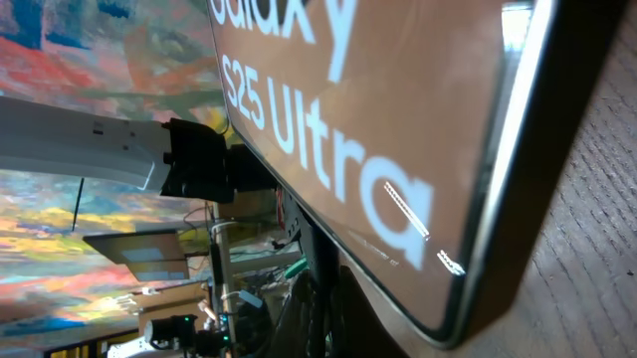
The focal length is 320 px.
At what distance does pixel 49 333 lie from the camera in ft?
11.841

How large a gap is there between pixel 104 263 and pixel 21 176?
4.055ft

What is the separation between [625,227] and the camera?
11.7 centimetres

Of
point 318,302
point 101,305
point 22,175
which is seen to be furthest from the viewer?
point 101,305

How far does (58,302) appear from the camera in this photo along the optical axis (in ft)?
9.360

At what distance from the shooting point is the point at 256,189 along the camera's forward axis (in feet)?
1.340

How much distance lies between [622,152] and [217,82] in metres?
1.070

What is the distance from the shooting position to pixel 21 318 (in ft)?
10.054

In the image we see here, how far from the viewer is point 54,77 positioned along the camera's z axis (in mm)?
891

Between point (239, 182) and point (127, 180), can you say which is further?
point (239, 182)

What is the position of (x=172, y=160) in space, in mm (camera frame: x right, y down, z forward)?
(-156, -18, 352)

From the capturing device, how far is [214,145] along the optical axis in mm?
383

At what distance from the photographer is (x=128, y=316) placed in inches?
147.39

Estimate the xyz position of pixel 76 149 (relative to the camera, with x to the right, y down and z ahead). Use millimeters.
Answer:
(-219, -26, 293)

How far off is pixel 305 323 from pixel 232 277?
4.951 ft

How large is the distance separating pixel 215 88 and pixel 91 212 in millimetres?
1028

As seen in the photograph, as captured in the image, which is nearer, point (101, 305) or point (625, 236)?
point (625, 236)

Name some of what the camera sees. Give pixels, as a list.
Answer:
- phone (378,129)
